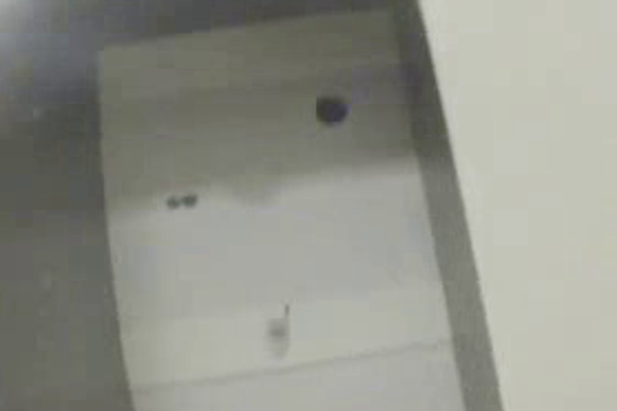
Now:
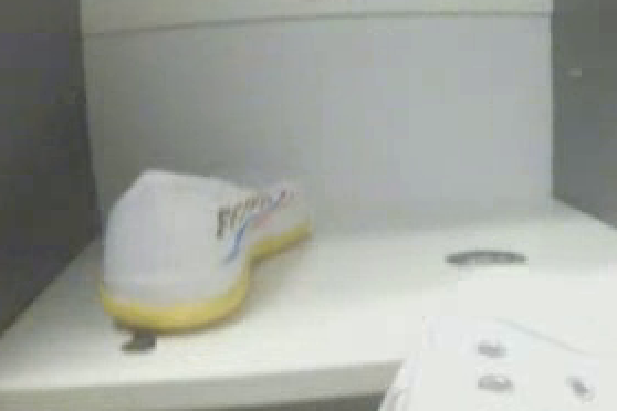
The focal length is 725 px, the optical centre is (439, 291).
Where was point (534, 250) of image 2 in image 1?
out of view
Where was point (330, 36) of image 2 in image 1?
[297, 377]
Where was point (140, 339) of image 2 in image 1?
out of view
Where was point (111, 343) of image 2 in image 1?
out of view
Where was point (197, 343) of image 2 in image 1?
out of view
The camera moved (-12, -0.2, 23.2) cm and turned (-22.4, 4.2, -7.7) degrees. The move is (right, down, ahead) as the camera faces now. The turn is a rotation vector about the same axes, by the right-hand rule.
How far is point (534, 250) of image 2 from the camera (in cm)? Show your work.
Same point in image 1: out of view, so can't triangulate
Estimated depth ≈ 41.3 cm
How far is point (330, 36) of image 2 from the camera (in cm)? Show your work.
Same point in image 1: (297, 377)
Lens distortion: too large to triangulate
Estimated depth ≈ 48.1 cm
